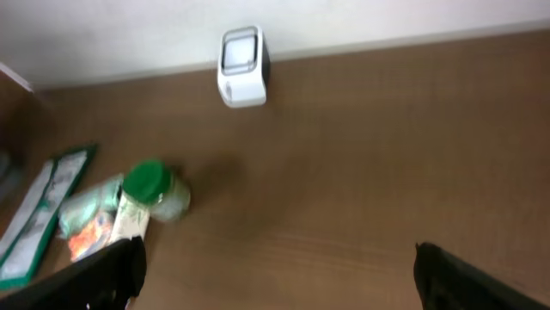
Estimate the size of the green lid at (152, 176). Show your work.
Real size ~ 5.9 cm
Endpoints: (132, 197), (164, 165)
Size in pixels = sqrt((164 - 132)**2 + (197 - 165)**2) = 45 px
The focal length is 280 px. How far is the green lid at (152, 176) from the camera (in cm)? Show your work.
Depth = focal length * real size / size in pixels = 280 * 5.9 / 45 = 36.7 cm
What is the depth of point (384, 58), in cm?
51.8
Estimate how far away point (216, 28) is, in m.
0.592
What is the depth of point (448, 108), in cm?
41.7
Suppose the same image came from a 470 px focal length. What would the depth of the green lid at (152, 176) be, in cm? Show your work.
Depth = focal length * real size / size in pixels = 470 * 5.9 / 45 = 61.6 cm
